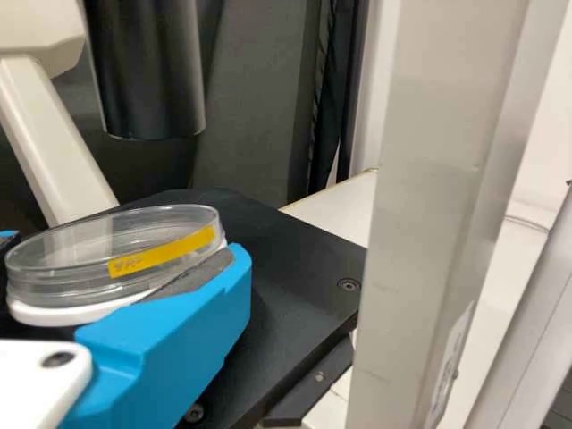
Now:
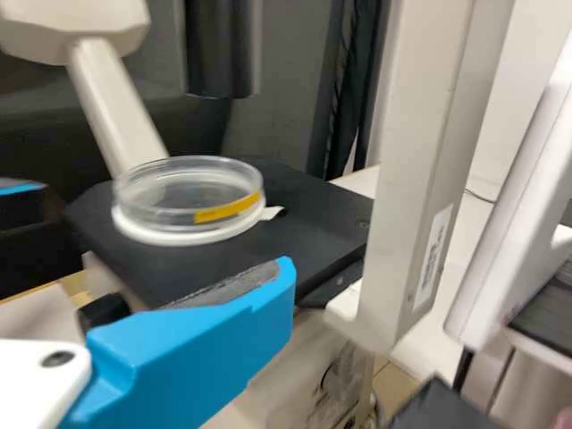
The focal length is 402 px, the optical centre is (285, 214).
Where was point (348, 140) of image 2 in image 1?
[330, 150]
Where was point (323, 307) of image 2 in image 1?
[297, 425]
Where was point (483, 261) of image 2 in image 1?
[515, 369]
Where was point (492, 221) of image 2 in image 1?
[524, 314]
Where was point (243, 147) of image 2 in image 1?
[219, 161]
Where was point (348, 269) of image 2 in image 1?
[328, 358]
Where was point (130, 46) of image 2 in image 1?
[67, 62]
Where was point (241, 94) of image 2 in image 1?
[182, 132]
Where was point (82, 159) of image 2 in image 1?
hidden
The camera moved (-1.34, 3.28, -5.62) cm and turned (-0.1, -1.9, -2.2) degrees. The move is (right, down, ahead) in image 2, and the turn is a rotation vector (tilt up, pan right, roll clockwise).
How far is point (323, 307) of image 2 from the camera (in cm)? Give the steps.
Same point in image 1: (297, 425)
Lens distortion: small
With the camera's turn undone = (297, 425) rotated by (0.1, 1.9, 2.2) degrees = (302, 425)
Parallax in y = 425 - 307 = 118 px
Pixels from centre = 425 - 214 = 211 px
Depth = (focal length * move down - pixels from centre * move ahead) / parallax = (402 * 3.28 - 211 * (-5.62)) / 118 = (1318.56 - (-1185.82)) / 118 = 2504.38 / 118 = 21.2 cm
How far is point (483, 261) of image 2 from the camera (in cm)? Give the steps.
Same point in image 1: (515, 369)
Lens distortion: small
With the camera's turn undone = (515, 369) rotated by (0.1, 1.9, 2.2) degrees = (527, 380)
Parallax in y = 380 - 261 = 119 px
Pixels from centre = 380 - 214 = 166 px
Depth = (focal length * move down - pixels from centre * move ahead) / parallax = (402 * 3.28 - 166 * (-5.62)) / 119 = (1318.56 - (-932.92)) / 119 = 2251.48 / 119 = 18.9 cm
